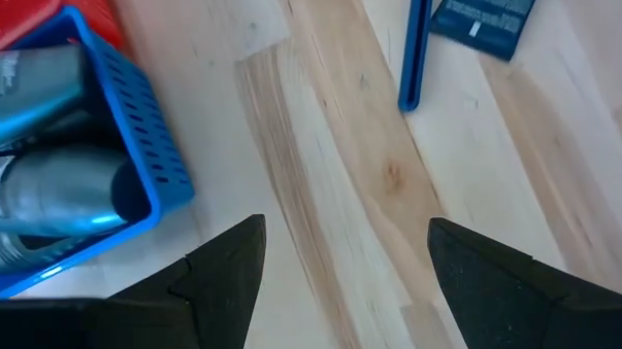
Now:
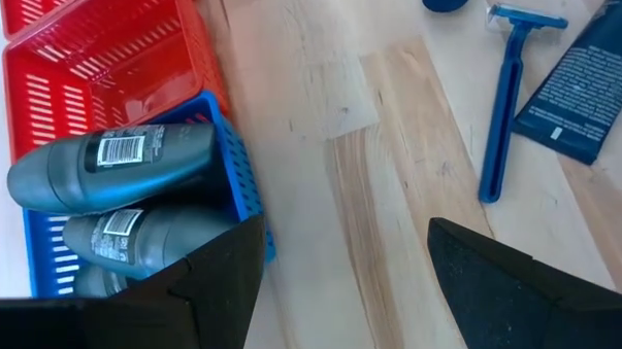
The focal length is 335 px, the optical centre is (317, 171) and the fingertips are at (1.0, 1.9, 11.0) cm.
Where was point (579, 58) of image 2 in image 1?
out of view
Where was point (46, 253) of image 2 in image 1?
out of view
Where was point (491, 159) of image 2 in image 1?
[409, 65]
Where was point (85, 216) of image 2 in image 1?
out of view
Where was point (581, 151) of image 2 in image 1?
[499, 47]
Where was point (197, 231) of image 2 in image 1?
[81, 173]
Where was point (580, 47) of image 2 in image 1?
out of view
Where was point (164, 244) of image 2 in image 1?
[39, 191]
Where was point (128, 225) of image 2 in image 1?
out of view
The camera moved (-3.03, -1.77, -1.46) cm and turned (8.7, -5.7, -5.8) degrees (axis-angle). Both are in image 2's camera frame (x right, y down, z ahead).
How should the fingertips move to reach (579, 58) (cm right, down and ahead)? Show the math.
Match in image 1: out of view, so can't triangulate
Depth by eye ≈ 18.2 cm
Right of the camera ≈ 14.4 cm
Down from the camera ≈ -6.3 cm
Offset = (right, down, depth) − fingertips = (14.4, -6.3, 18.2) − (1.0, 1.9, 11.0) = (13.4, -8.2, 7.2) cm
If I closed now, would that point be between the fingertips? no
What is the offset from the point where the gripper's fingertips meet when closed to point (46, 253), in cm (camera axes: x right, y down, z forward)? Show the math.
Match in image 1: out of view, so can't triangulate
Depth by eye ≈ 21.4 cm
Right of the camera ≈ -17.5 cm
Down from the camera ≈ 5.3 cm
Offset = (right, down, depth) − fingertips = (-17.5, 5.3, 21.4) − (1.0, 1.9, 11.0) = (-18.5, 3.4, 10.4) cm
If I closed now, would that point be between the fingertips? no
